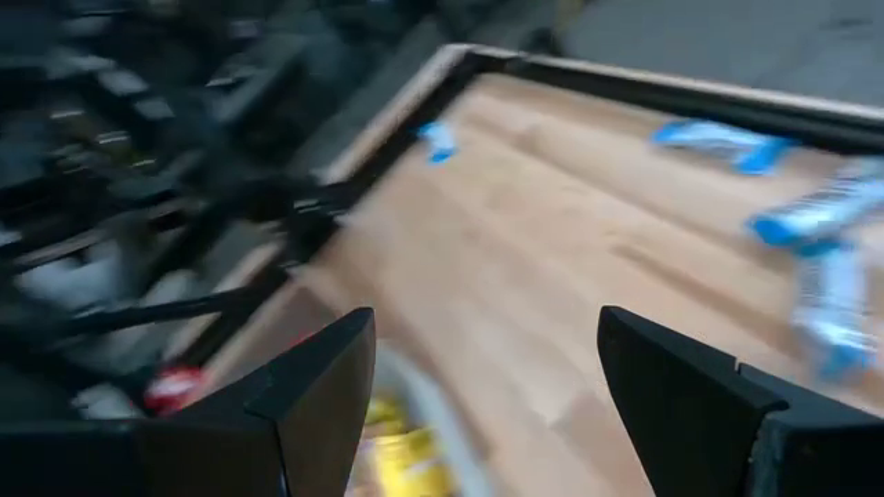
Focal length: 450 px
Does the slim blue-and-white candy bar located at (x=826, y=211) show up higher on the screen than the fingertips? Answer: yes
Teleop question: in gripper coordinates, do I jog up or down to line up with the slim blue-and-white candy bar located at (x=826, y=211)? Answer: down
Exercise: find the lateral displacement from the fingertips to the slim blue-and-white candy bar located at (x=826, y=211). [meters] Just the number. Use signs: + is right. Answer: 0.226
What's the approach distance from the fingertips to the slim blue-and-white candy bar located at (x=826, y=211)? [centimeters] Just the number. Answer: 17.4
